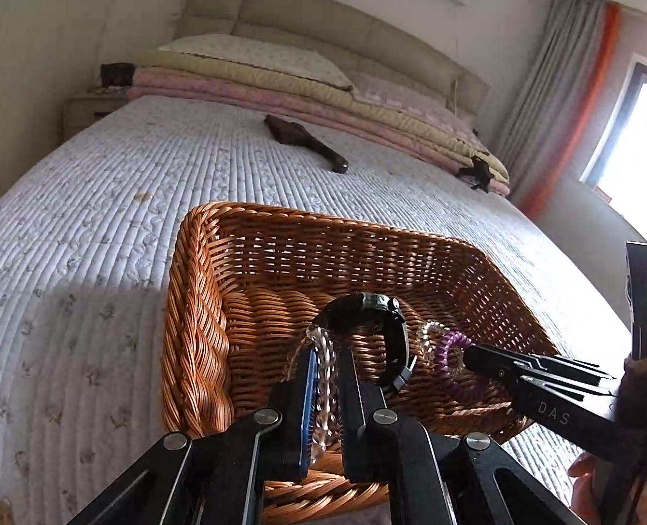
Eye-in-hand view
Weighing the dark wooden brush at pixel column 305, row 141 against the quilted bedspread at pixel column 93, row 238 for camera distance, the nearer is the quilted bedspread.
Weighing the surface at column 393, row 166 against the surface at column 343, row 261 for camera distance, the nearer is the surface at column 343, row 261.
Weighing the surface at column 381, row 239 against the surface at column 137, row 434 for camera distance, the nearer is the surface at column 137, row 434.
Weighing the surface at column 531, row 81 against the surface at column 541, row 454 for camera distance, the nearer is the surface at column 541, row 454.
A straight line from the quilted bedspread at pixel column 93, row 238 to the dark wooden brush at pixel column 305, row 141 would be 20.6 inches long.
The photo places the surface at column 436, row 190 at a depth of 29.7 inches.
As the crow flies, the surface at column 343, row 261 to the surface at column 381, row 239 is 1.5 inches.
